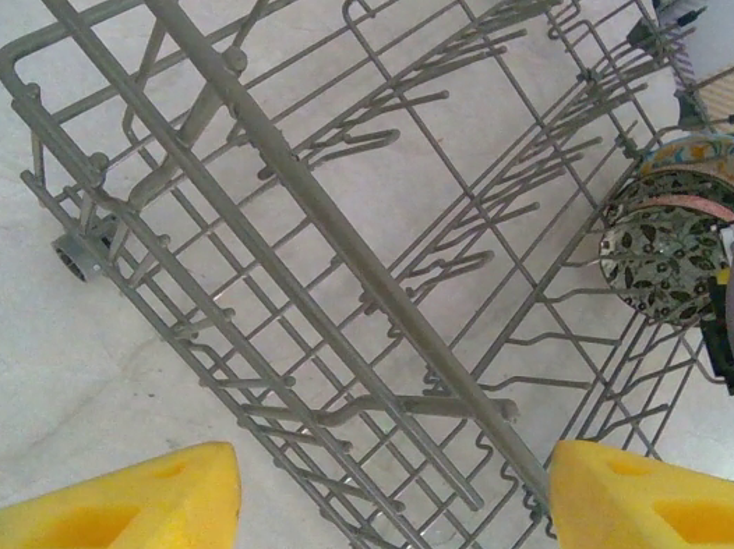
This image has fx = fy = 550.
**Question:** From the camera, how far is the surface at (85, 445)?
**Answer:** 28.7 centimetres

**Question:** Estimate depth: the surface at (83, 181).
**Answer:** 16.0 centimetres

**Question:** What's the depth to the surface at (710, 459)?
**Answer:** 52.8 centimetres

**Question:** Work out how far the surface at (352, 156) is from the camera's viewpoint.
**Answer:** 39.5 centimetres

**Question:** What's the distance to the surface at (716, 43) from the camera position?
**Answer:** 65.2 centimetres

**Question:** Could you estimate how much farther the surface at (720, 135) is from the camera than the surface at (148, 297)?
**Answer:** 10.8 centimetres

